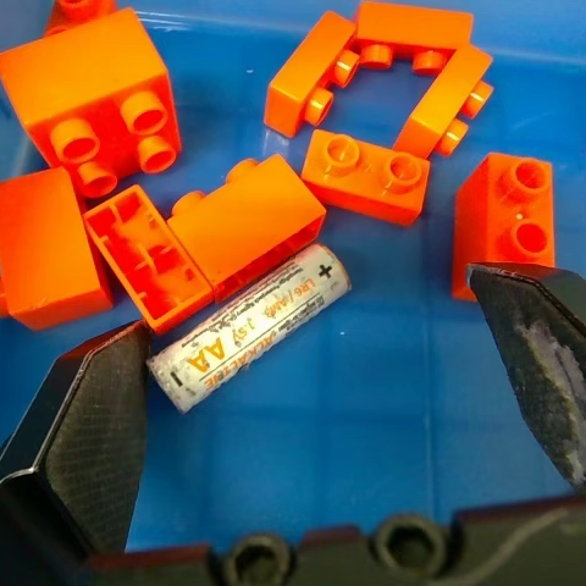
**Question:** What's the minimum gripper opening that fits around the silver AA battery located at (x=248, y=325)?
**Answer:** Roughly 0.014 m

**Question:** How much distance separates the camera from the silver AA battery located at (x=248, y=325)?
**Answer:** Roughly 0.107 m

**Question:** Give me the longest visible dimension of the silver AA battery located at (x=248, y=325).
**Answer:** Roughly 0.050 m

